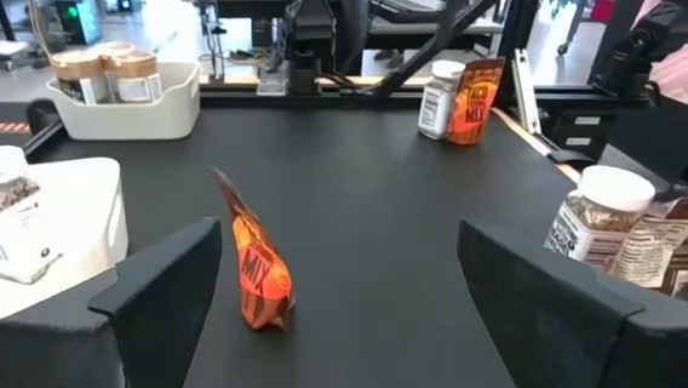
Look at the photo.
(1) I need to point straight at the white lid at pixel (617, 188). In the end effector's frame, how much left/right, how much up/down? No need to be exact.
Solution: right by 22 centimetres, down by 5 centimetres
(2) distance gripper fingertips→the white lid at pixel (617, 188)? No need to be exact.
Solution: 28 centimetres
